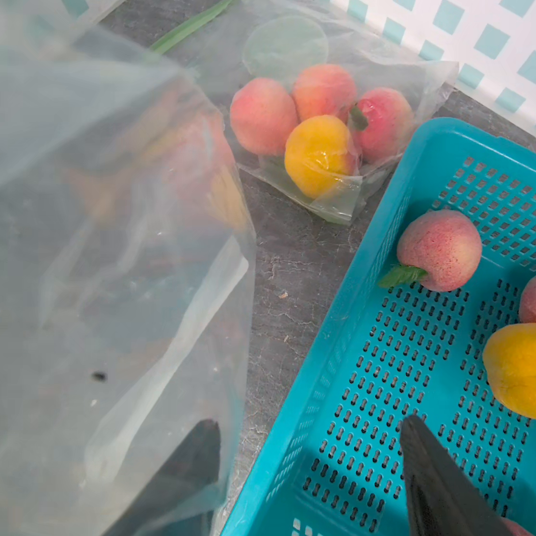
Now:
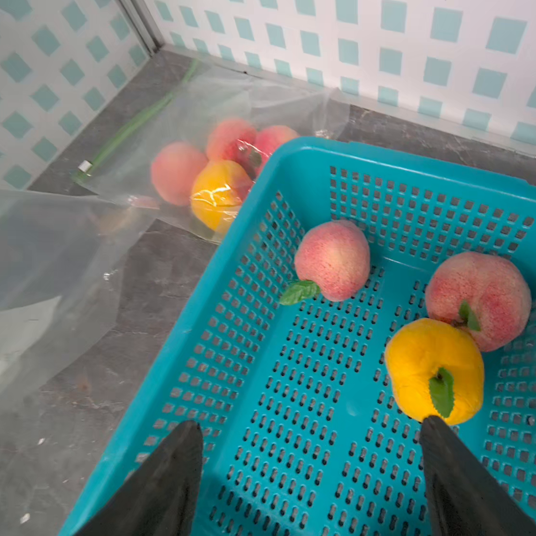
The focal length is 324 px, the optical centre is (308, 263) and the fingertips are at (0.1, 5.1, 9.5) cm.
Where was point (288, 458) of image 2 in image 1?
[381, 436]
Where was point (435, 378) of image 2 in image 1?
out of view
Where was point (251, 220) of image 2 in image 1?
[394, 198]
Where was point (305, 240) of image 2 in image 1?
[423, 227]
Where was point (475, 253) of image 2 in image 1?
out of view
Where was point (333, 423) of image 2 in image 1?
[423, 406]
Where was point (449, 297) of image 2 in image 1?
out of view
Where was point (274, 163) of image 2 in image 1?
[422, 142]
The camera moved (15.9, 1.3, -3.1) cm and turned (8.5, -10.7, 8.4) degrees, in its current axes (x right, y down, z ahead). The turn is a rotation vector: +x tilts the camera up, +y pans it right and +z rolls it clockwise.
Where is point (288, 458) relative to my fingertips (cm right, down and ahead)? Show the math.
Match in image 1: (381, 436)
Lens distortion: small
With the camera's turn undone = (381, 436) rotated by (-8.5, 10.7, -8.4) degrees = (493, 500)
Shift in x = 493 − 288 = 205 px
Pixels from centre = 493 − 308 = 185 px
Depth = (focal length × move right − pixels from centre × move ahead) ÷ shift = (324 × 15.9 − 185 × (-3.1)) ÷ 205 = (5151.6 − (-573.5)) ÷ 205 = 5725.1 ÷ 205 = 27.9 cm
Right of the camera ≈ -1.8 cm
Down from the camera ≈ 15.7 cm
Offset = (right, down, depth) − fingertips = (-1.8, 15.7, 27.9) − (0.1, 5.1, 9.5) = (-1.9, 10.6, 18.4) cm
Between the fingers? no
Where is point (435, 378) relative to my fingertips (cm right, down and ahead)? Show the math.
Match in image 1: out of view, so can't triangulate
Depth ≈ 23.2 cm
Right of the camera ≈ 9.1 cm
Down from the camera ≈ 7.7 cm
Offset = (right, down, depth) − fingertips = (9.1, 7.7, 23.2) − (0.1, 5.1, 9.5) = (9.0, 2.6, 13.7) cm
Between the fingers? no
